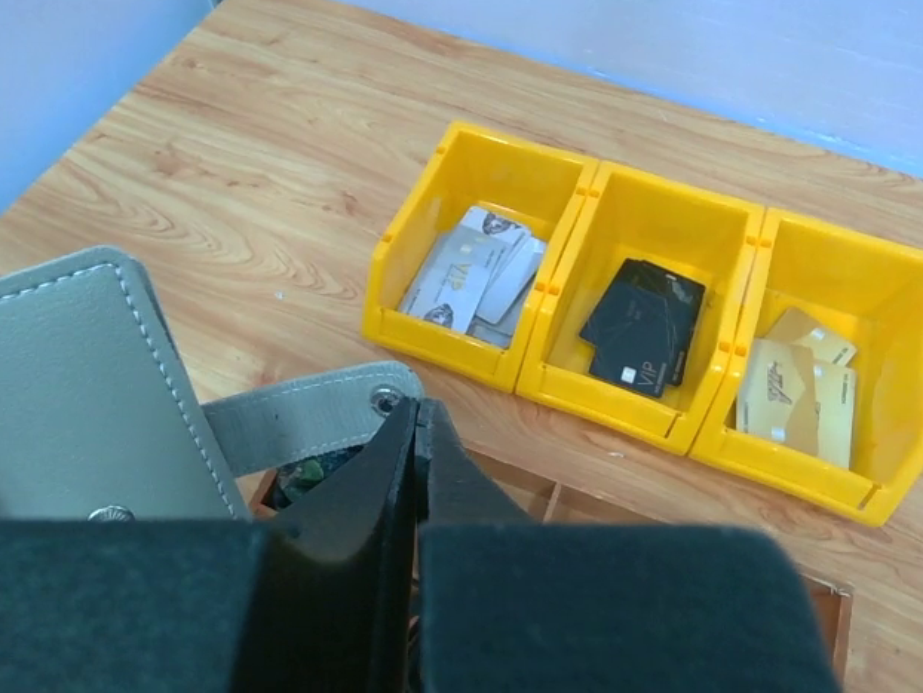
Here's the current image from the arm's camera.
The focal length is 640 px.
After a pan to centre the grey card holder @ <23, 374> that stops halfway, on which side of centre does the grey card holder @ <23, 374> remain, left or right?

left

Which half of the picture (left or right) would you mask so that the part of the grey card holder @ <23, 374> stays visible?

right

